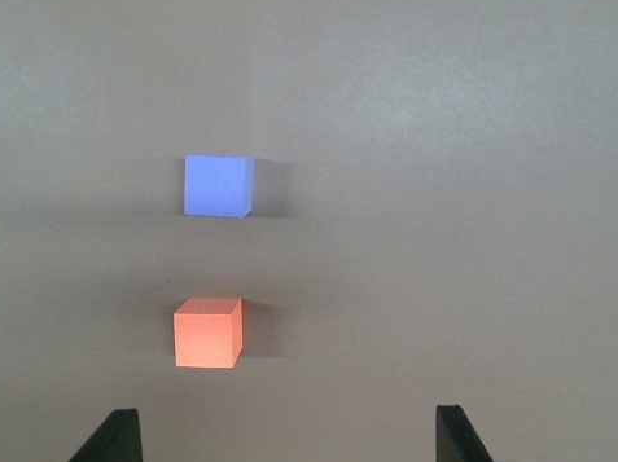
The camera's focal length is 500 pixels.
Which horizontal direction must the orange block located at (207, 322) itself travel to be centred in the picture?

right

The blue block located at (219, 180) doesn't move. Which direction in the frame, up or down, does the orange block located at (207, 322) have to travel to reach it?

up

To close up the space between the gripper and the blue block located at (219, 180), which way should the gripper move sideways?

left

